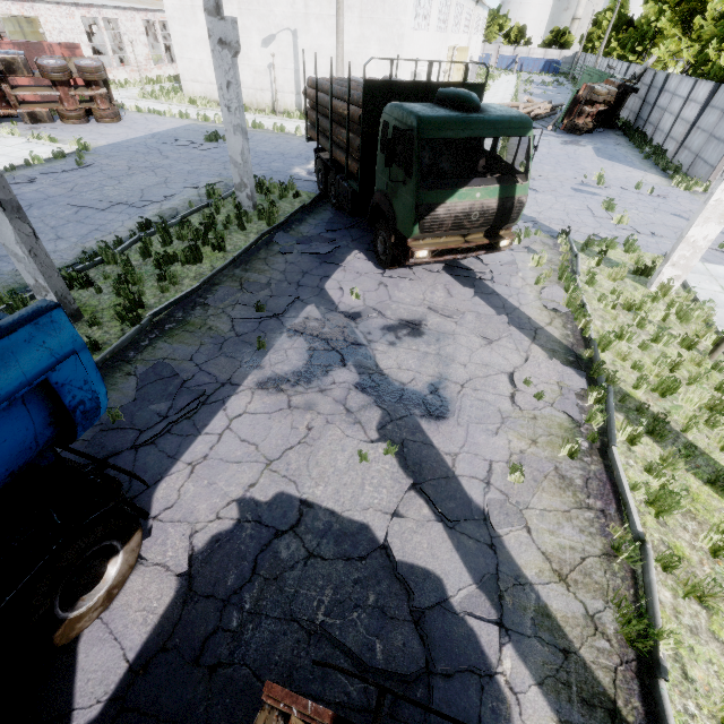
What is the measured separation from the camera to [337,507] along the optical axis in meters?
4.96

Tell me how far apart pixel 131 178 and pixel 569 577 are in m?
18.1

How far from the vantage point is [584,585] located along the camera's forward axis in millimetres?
4434

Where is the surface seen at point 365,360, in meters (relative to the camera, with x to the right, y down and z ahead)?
(0.08, -0.03, 7.21)

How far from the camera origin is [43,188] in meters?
13.0

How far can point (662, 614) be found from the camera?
4250 millimetres

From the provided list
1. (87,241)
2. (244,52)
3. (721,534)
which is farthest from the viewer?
(244,52)

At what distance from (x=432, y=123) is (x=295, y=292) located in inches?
178

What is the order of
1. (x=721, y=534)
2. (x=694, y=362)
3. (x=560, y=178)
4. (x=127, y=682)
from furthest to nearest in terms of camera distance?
(x=560, y=178), (x=694, y=362), (x=721, y=534), (x=127, y=682)

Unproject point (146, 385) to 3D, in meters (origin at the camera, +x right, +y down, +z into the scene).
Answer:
(-3.77, 0.41, 6.34)

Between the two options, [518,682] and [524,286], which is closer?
[518,682]

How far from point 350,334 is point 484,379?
2.90 metres

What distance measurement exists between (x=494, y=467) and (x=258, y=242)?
8931 mm

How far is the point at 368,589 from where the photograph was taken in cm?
425

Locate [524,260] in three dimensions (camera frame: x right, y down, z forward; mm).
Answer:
(4863, -3033, 10844)

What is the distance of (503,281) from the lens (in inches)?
385

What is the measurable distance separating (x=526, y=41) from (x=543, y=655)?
104 m

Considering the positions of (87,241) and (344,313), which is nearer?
(344,313)

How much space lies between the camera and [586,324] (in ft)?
27.3

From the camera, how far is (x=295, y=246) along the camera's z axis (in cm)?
1072

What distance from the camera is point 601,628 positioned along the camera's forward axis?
4117 mm

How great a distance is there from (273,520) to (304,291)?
18.6 feet

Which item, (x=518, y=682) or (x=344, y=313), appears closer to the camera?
(x=518, y=682)
